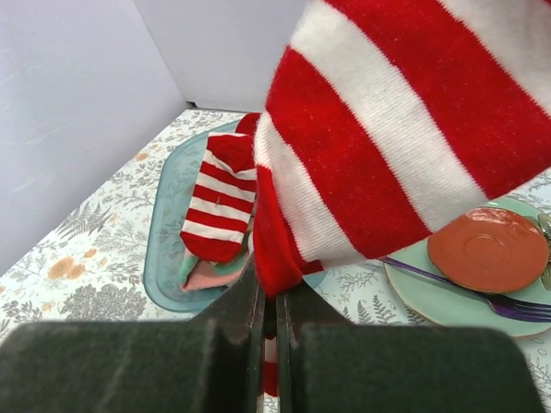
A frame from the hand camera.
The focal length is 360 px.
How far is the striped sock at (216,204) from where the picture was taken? It's roughly 449mm from the lens.
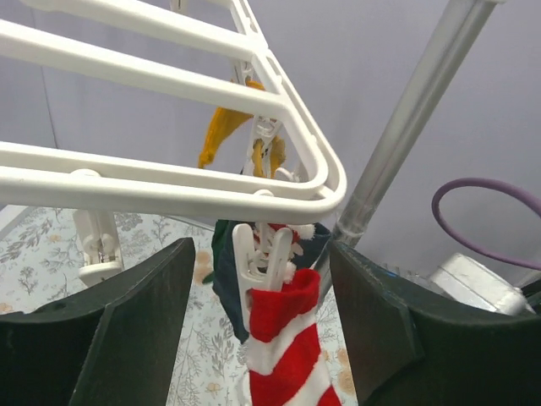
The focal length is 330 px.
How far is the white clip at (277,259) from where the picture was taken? It's roughly 174mm from the lens.
